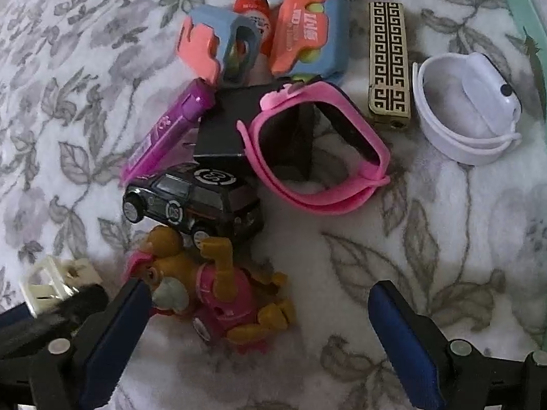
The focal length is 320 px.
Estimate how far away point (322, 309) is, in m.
0.13
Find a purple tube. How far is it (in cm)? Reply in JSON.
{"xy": [195, 100], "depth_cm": 13.8}
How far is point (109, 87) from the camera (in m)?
0.21
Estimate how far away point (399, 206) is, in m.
0.13
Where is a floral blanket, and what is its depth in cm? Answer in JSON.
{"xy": [75, 68], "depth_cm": 23.9}
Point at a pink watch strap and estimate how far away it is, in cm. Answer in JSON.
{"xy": [349, 195], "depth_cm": 12.9}
